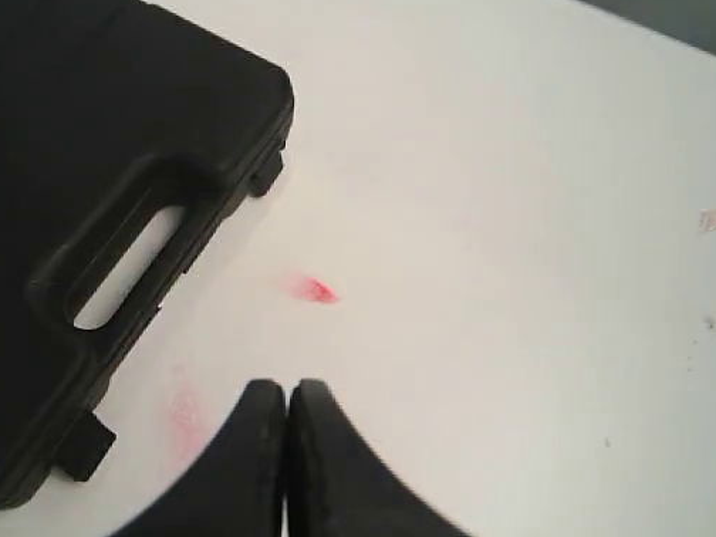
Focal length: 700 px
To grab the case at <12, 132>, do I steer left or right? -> left
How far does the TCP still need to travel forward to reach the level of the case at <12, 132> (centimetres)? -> approx. 27.9 cm
